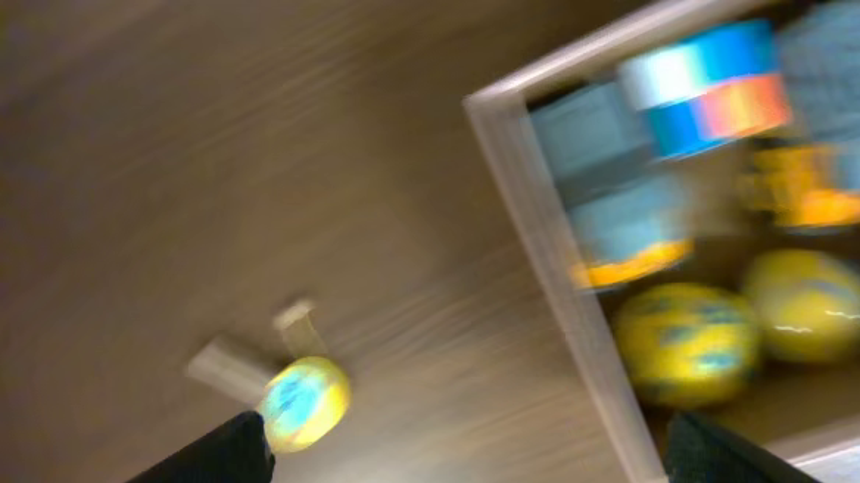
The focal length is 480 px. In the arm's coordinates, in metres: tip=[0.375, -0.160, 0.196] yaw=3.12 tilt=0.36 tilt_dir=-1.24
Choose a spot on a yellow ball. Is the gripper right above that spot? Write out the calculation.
Yellow ball: pixel (685, 330)
Going straight down, the gripper lands at: (515, 281)
Gap right in the picture: about 0.085 m
Gap up in the picture: about -0.012 m
Picture right, in the arm's axes = (cos(yaw), sin(yaw)) = (cos(3.12), sin(3.12)) = (-1.000, 0.022)
Picture up, in the arm's axes = (-sin(yaw), cos(yaw)) = (-0.022, -1.000)
Move = gap right * picture right + gap up * picture up = 0.085 * (-1.000, 0.022) + (-0.012) * (-0.022, -1.000) = (-0.085, 0.014) m
Target = tip + move = (0.375, -0.160) + (-0.085, 0.014) = (0.290, -0.146) m
Length of the move = sqrt((-0.085)^2 + 0.014^2) = 0.086 m
Lined up (within 0.02 m)? 0.086 >= 0.02, so no
